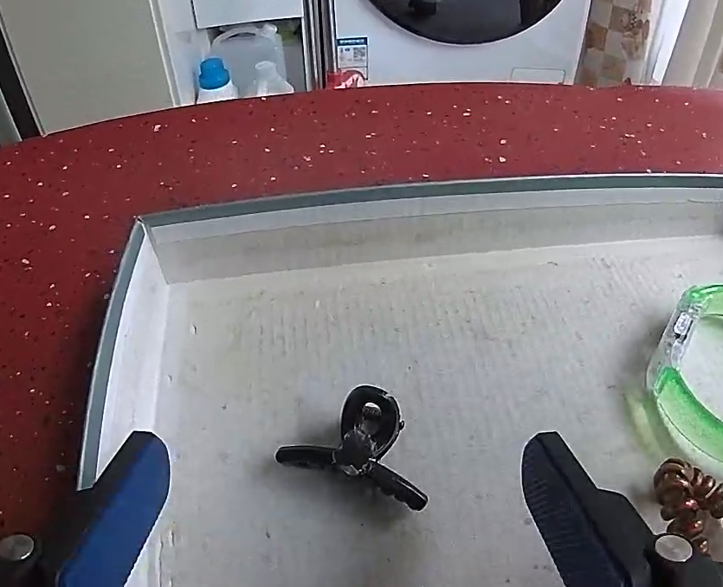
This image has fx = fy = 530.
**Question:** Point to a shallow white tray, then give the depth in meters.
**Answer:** <145, 327>, 0.174 m

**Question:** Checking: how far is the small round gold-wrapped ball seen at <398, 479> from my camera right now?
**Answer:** I can't find the small round gold-wrapped ball in this picture.

